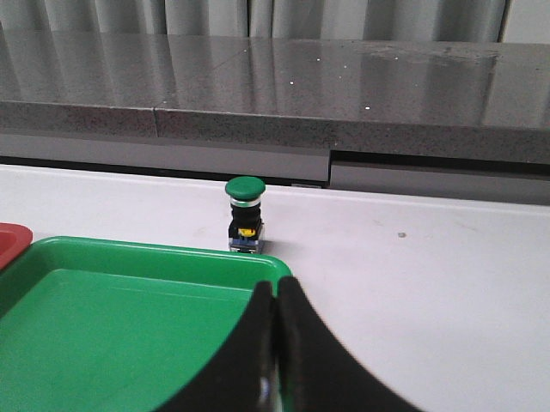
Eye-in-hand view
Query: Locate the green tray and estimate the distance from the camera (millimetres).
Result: (130, 326), 343 mm
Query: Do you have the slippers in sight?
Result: no
